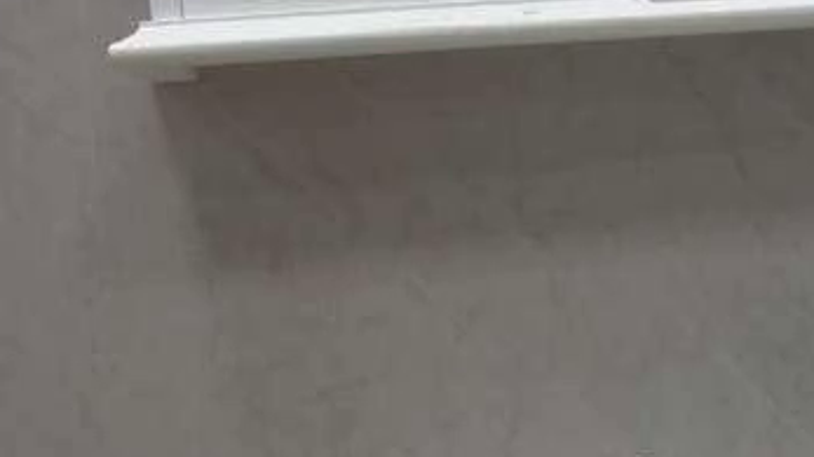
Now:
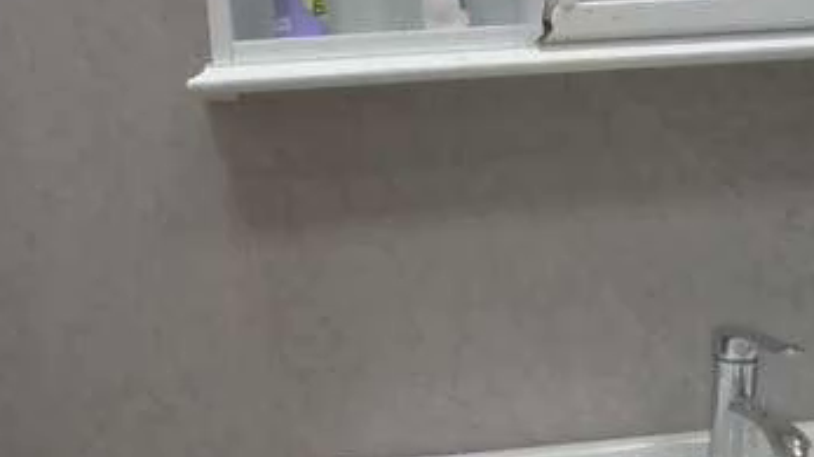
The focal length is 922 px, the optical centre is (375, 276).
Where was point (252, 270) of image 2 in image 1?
[220, 323]
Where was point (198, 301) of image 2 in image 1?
[144, 366]
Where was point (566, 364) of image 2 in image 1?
[661, 450]
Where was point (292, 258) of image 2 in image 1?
[276, 306]
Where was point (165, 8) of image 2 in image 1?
out of view
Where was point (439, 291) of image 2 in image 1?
[486, 351]
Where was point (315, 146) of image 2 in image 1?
[309, 146]
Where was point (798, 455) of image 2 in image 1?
out of view
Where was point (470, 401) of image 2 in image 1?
out of view
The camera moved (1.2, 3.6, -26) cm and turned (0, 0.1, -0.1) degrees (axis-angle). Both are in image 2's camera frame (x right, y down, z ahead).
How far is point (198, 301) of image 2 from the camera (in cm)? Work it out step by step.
Same point in image 1: (144, 366)
Lens distortion: small
Without the rotation = (144, 366) rotated by (0, -0.1, 0.1) degrees = (142, 366)
Disparity in y = 366 − 301 = 65 px
Pixels from centre = 366 − 276 = 90 px
Depth = (focal length × move down − pixels from centre × move ahead) / disparity = (922 × 3.6 − 90 × (-26)) / 65 = (3319.2 − (-2340)) / 65 = 5659.2 / 65 = 87.1 cm
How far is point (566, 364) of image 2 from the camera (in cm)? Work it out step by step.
Same point in image 1: (661, 450)
Lens distortion: small
Without the rotation = (661, 450) rotated by (0, -0.1, 0.1) degrees = (659, 450)
Disparity in x = 659 − 566 = 93 px
Pixels from centre = 659 − 375 = 284 px
Depth = (focal length × move right − pixels from centre × move ahead) / disparity = (922 × 1.2 − 284 × (-26)) / 93 = (1106.4 − (-7384)) / 93 = 8490.4 / 93 = 91.3 cm
